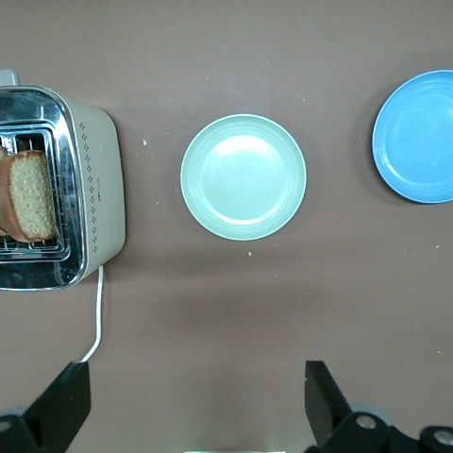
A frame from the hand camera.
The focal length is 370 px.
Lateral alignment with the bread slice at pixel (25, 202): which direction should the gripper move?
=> left
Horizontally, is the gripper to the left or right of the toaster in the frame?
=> right
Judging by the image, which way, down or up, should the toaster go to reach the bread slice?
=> down
